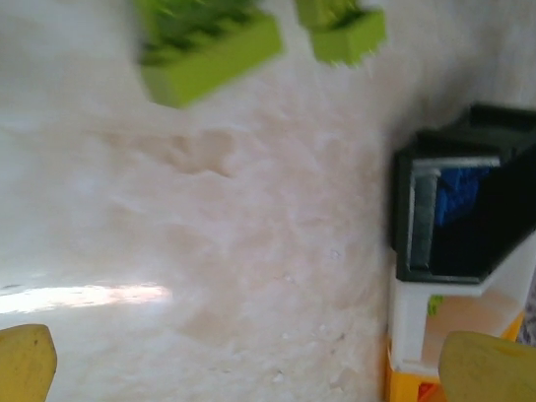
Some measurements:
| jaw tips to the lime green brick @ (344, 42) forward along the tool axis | 168 mm |
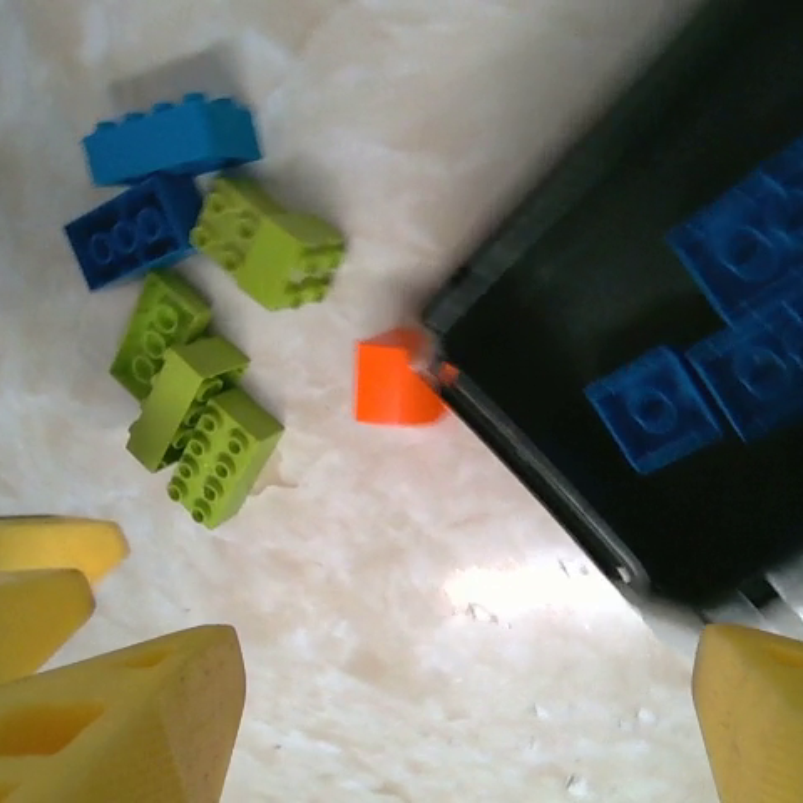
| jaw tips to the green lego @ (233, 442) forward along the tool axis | 192 mm |
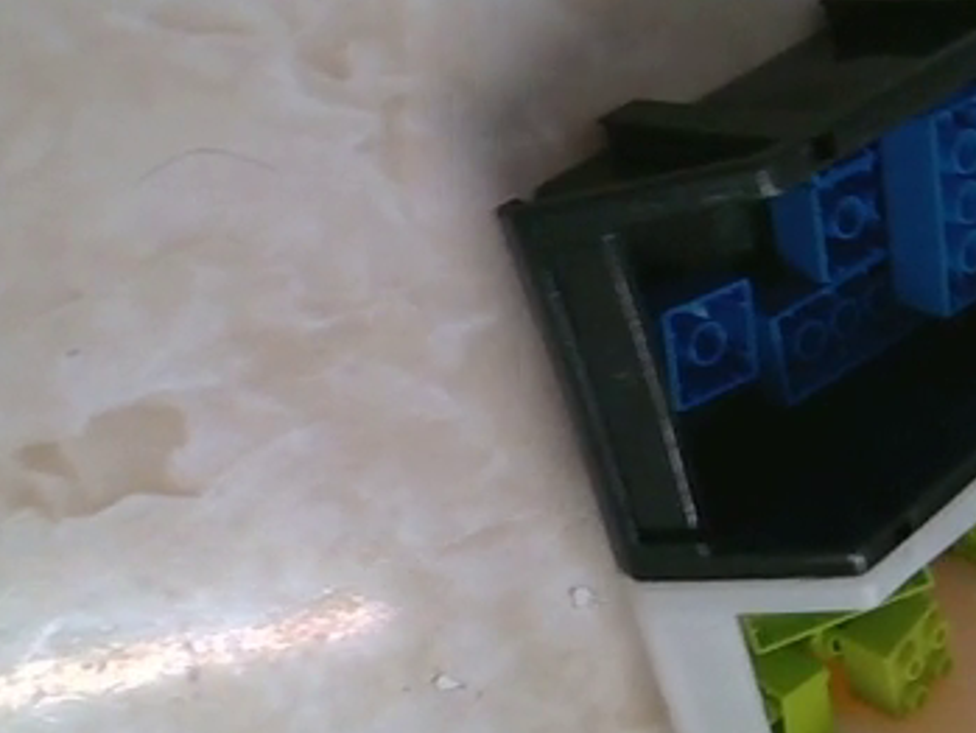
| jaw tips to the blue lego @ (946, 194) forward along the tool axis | 237 mm |
